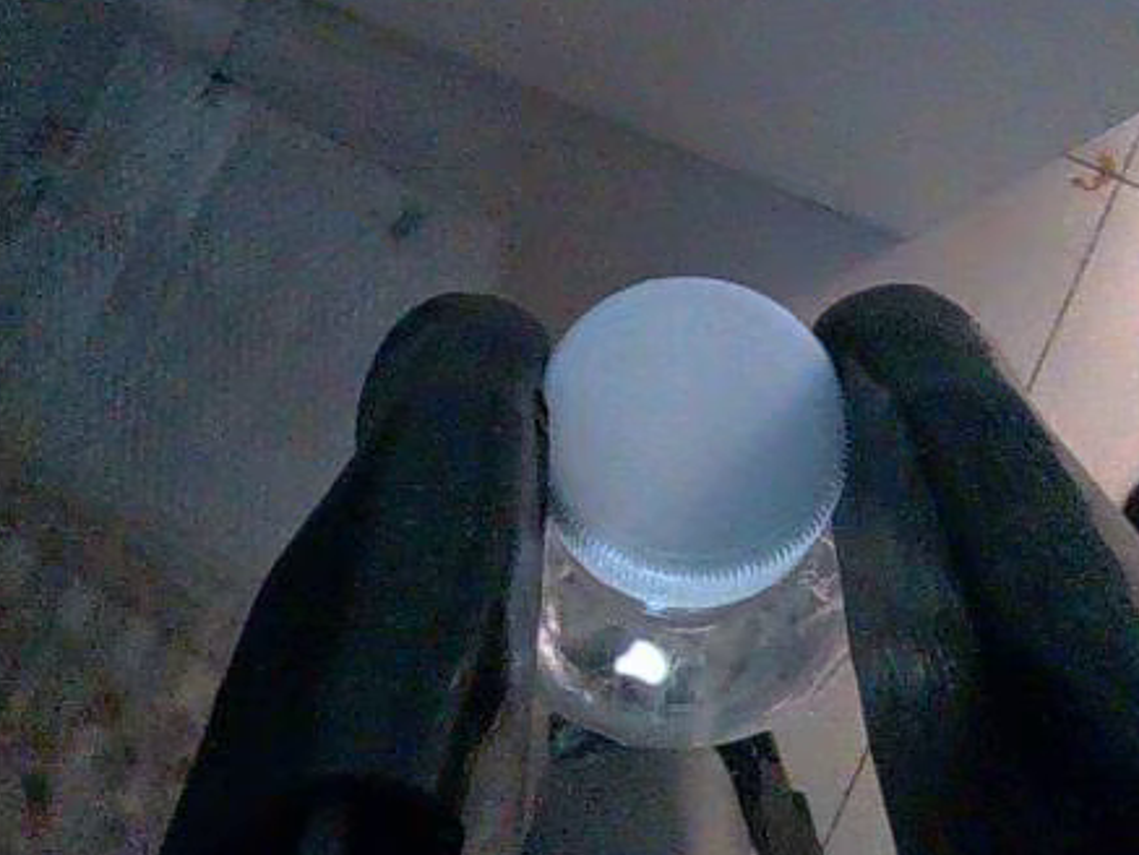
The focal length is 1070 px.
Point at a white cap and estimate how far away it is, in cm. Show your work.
Position in the image: (694, 400)
Edges: (687, 281), (707, 606)
Apparent size = √((707 - 687)² + (606 - 281)²) = 326 px
Real size ≈ 2.9 cm
Depth = focal length × real size / apparent size = 1070 × 2.9 / 326 = 9.5 cm
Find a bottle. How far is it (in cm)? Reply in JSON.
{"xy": [694, 621], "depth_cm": 10.0}
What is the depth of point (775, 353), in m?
0.092
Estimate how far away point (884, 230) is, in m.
0.671
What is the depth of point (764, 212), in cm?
68.0
